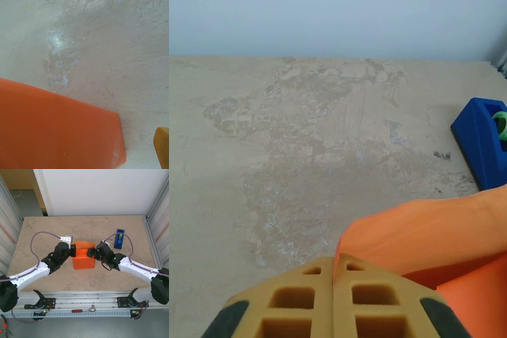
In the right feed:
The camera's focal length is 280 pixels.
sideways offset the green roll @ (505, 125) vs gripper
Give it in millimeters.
right 248 mm
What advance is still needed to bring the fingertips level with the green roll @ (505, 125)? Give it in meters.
0.311 m
